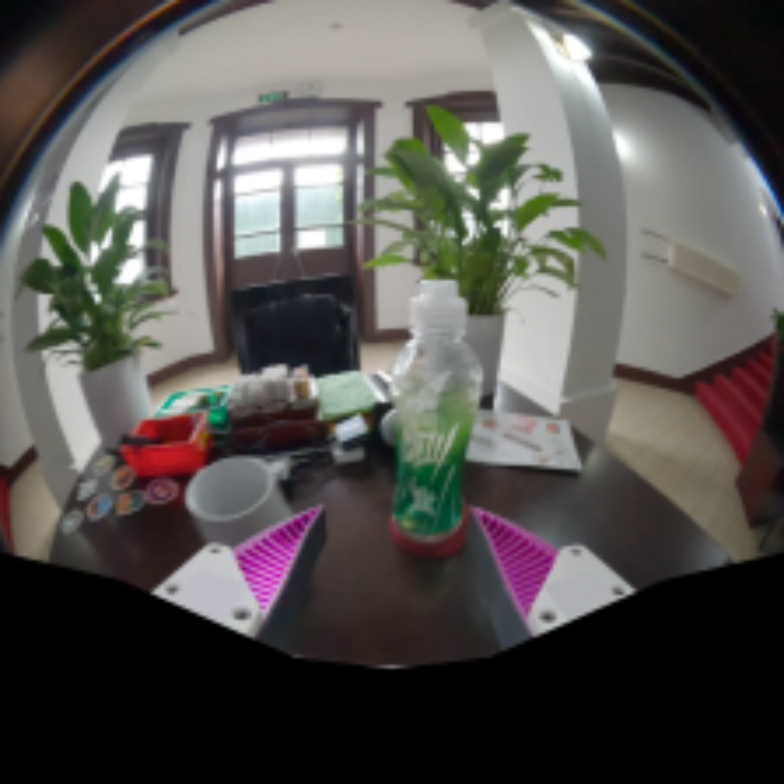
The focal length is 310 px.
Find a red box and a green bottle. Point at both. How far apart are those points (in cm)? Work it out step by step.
Red box: pixel (159, 460), depth: about 32.4 cm
Green bottle: pixel (435, 379), depth: about 19.8 cm
Offset in the image plane: about 37.1 cm
Depth offset = 32.4 - 19.8 = 12.6 cm
Straight-line distance = sqrt(offset in the image plane^2 + depth offset^2) = sqrt(37.1^2 + 12.6^2) = 39.2 cm
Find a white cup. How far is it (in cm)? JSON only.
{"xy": [232, 498], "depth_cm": 25.6}
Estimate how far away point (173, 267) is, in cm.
247.0
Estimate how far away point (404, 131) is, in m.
2.495
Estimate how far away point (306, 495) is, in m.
0.336
